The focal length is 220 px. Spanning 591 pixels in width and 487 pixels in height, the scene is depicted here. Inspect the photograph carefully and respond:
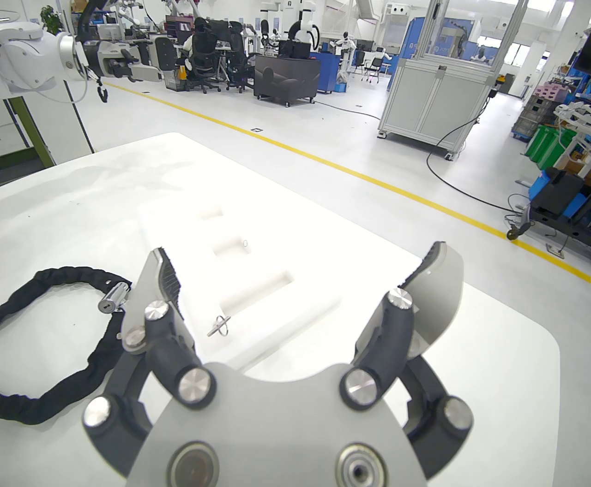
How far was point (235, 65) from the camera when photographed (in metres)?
3.73

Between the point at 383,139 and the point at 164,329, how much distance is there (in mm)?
3133

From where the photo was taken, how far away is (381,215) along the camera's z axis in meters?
1.53

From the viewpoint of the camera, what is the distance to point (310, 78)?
10.684ft

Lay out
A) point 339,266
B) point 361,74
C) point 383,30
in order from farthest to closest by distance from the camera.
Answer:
point 361,74 → point 383,30 → point 339,266

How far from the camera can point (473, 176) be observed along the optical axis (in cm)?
216.5

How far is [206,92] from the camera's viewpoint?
12.135 ft

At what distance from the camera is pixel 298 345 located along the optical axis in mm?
252

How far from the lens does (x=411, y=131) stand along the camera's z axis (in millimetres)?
2495

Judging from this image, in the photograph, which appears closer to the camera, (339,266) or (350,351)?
(350,351)

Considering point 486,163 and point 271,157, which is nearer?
point 271,157

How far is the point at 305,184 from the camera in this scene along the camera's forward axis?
5.767 ft

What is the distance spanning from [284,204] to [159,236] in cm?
21.2

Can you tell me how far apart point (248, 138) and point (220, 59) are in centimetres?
253.6

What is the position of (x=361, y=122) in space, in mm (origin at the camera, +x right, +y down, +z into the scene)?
(1101, -1620, 3091)

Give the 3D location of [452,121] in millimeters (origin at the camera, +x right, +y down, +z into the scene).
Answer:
(1793, -1221, 2212)

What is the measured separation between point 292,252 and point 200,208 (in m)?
0.18
